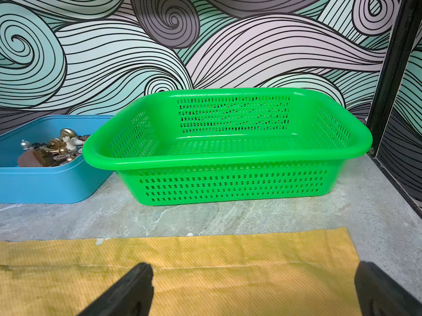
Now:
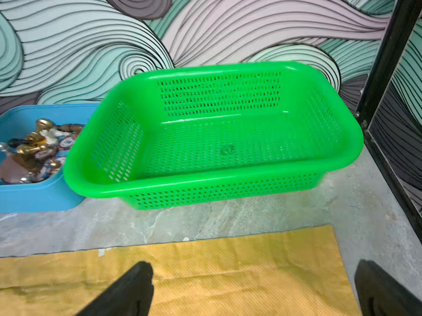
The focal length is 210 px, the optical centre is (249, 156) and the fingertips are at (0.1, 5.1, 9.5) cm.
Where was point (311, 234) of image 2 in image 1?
[324, 235]
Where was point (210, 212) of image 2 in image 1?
[216, 211]
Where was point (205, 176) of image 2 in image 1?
[215, 155]
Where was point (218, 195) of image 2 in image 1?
[227, 191]
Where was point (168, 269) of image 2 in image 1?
[167, 260]
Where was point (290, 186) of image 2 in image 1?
[301, 187]
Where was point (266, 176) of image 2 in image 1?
[277, 161]
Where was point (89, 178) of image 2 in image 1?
[105, 154]
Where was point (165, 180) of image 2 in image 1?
[177, 157]
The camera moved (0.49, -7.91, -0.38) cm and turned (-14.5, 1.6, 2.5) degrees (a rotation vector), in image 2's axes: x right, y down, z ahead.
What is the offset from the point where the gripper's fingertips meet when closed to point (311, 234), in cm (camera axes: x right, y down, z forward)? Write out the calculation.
Same point in image 1: (324, 235)
Lens distortion: small
Without the rotation = (324, 235) rotated by (14.5, -1.6, -2.5) degrees = (315, 175)
Disparity in y = 175 - 234 = -59 px
Pixels from centre = 175 - 156 = 19 px
Depth = (focal length × move down - pixels from centre × move ahead) / disparity = (210 × (-7.91) - 19 × (-0.38)) / (-59) = (-1661.1 - (-7.22)) / (-59) = -1653.88 / (-59) = 28.0 cm
Right of the camera ≈ 8.3 cm
Down from the camera ≈ 9.7 cm
Offset = (right, down, depth) - fingertips = (8.3, 9.7, 28.0) - (0.1, 5.1, 9.5) = (8.2, 4.6, 18.5) cm
Would the fingertips close on that exact spot? no
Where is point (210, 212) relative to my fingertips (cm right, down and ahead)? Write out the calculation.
Same point in image 1: (216, 211)
Lens distortion: small
Without the rotation = (216, 211) rotated by (14.5, -1.6, -2.5) degrees = (212, 158)
Disparity in y = 158 - 212 = -54 px
Pixels from centre = 158 - 156 = 2 px
Depth = (focal length × move down - pixels from centre × move ahead) / disparity = (210 × (-7.91) - 2 × (-0.38)) / (-54) = (-1661.1 - (-0.76)) / (-54) = -1660.34 / (-54) = 30.7 cm
Right of the camera ≈ -5.7 cm
Down from the camera ≈ 7.6 cm
Offset = (right, down, depth) - fingertips = (-5.7, 7.6, 30.7) - (0.1, 5.1, 9.5) = (-5.8, 2.5, 21.2) cm
Would the fingertips close on that exact spot? no
